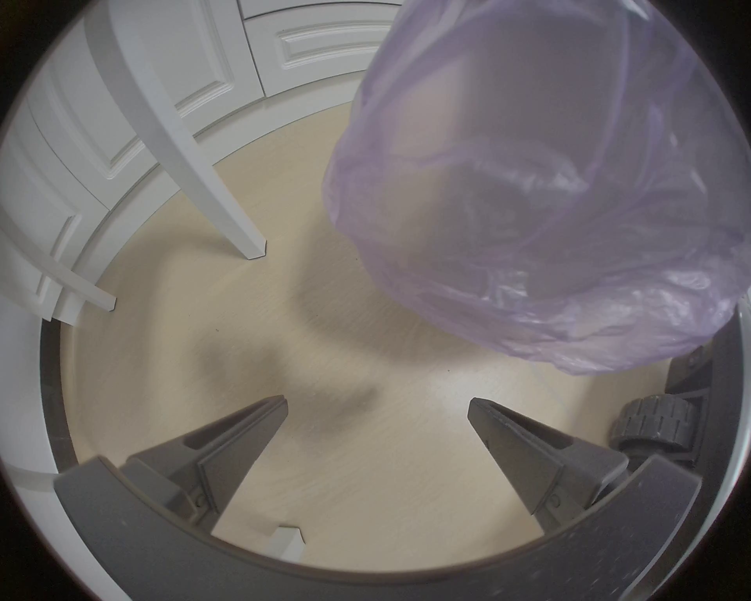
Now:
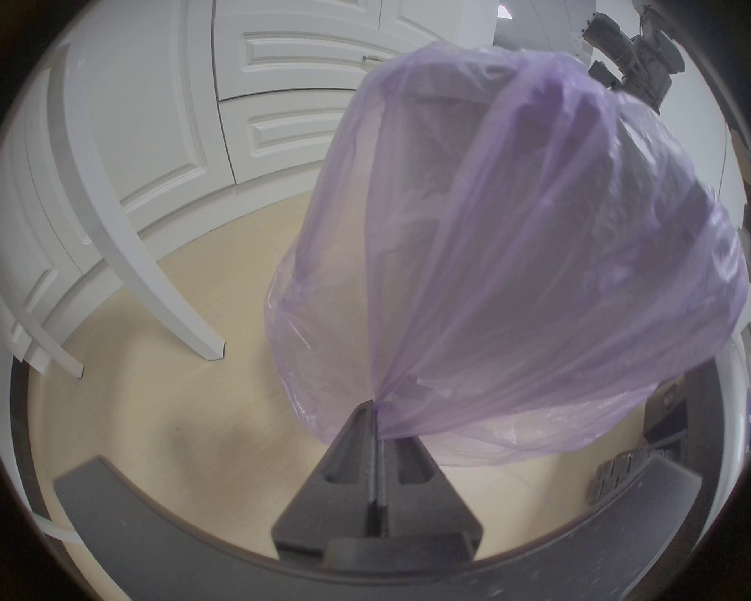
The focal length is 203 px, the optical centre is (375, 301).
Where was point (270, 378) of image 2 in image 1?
[315, 271]
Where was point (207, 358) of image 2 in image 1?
[248, 257]
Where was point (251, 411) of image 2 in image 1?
[295, 303]
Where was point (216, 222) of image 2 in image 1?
[246, 138]
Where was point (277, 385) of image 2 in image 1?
[322, 277]
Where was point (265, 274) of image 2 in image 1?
[305, 178]
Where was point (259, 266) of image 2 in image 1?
[297, 172]
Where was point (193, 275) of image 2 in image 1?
[227, 188]
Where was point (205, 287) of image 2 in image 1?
[241, 196]
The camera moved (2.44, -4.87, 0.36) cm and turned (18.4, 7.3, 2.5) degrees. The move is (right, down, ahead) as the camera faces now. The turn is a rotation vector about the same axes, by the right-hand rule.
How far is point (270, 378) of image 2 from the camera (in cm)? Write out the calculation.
Match in image 1: (315, 271)
Lens distortion: too large to triangulate
Estimated depth ≈ 20.9 cm
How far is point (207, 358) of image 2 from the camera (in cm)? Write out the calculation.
Match in image 1: (248, 257)
Lens distortion: too large to triangulate
Estimated depth ≈ 20.0 cm
